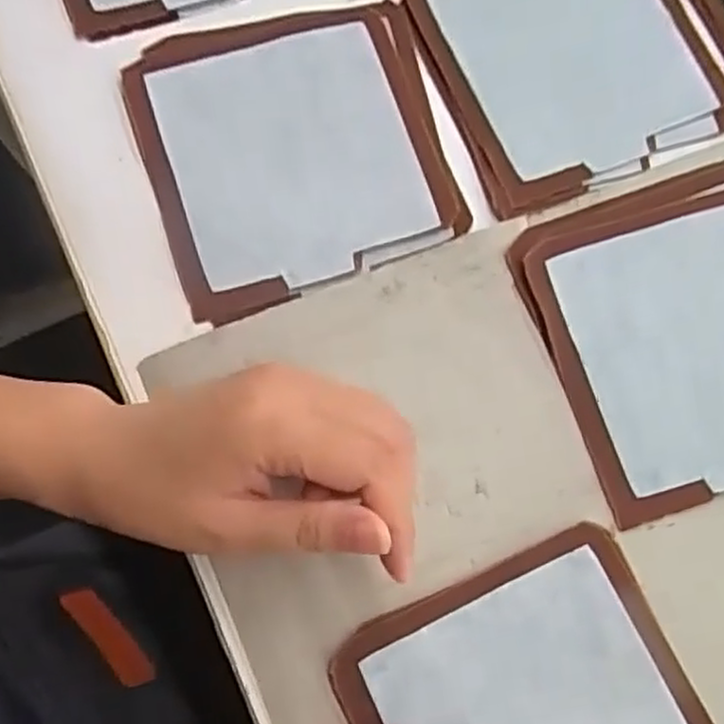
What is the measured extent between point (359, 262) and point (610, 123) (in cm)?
13.5

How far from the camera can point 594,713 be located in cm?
26.9

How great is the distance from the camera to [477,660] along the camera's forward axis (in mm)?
284

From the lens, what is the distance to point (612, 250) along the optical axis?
0.347 meters

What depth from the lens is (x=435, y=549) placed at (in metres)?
0.306

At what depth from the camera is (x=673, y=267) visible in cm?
33.9

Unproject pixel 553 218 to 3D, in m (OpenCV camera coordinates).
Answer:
(0.091, -0.063, 0.357)

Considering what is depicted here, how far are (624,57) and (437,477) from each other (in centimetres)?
22.0

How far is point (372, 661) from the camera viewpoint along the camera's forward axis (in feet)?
0.940

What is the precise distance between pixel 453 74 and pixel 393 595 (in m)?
0.250

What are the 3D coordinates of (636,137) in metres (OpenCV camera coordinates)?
(0.131, -0.102, 0.364)

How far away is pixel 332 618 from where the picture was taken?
0.298 meters

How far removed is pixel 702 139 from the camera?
366 millimetres

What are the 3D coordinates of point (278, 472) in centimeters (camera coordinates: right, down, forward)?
(-2.7, 4.0, 25.8)

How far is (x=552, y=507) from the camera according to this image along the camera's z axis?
0.308m

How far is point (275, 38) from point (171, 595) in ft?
0.974

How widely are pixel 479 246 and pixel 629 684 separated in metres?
0.202
